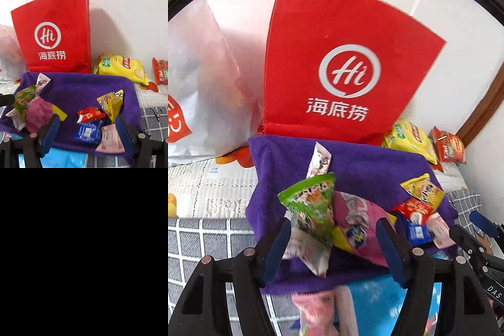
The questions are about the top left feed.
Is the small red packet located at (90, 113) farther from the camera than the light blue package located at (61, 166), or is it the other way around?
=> The small red packet.
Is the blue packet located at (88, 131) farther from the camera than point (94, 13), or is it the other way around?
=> Point (94, 13).
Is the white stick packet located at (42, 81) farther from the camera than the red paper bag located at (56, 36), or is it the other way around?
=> The white stick packet.
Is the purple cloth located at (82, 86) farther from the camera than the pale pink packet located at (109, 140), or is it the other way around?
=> The purple cloth.
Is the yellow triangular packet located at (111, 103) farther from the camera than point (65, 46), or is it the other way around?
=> Point (65, 46).
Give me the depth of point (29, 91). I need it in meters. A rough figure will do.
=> 0.22m.
